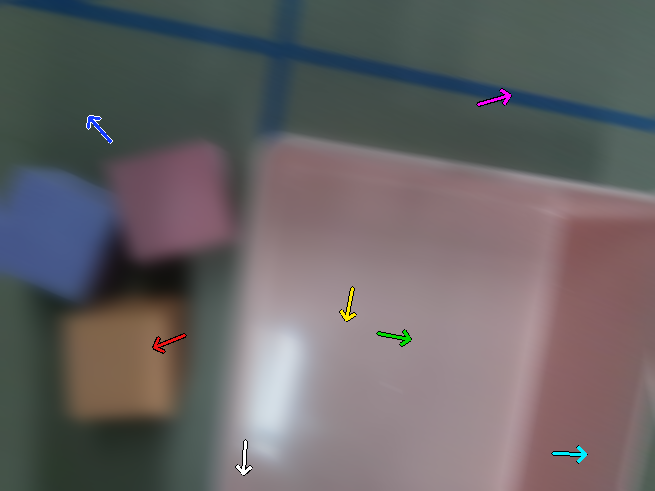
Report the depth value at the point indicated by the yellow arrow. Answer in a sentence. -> The depth of the point indicated by the yellow arrow is 351 mm.
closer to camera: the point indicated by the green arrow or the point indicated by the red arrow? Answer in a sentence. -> Of the point indicated by the green arrow and the point indicated by the red arrow, the lower depth value goes to the point indicated by the red arrow.
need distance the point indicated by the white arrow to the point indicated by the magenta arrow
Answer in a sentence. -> The vector from the point indicated by the white arrow to the point indicated by the magenta arrow has a length of 345 mm.
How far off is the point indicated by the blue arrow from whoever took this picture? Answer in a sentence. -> The point indicated by the blue arrow is at a depth of 317 mm.
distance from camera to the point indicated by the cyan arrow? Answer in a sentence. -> The point indicated by the cyan arrow appears at a camera distance of 315 mm.
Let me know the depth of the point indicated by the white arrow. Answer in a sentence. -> The distance between the camera and the point indicated by the white arrow comes out to 356 mm.
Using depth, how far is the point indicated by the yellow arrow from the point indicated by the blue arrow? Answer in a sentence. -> Between the point indicated by the yellow arrow and the point indicated by the blue arrow, the distance is 227 mm.
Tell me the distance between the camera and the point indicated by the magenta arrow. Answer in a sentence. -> The camera sees the point indicated by the magenta arrow at a depth of 348 mm.
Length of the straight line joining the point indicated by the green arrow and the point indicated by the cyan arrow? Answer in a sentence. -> The real-world distance between the point indicated by the green arrow and the point indicated by the cyan arrow is approximately 137 mm.
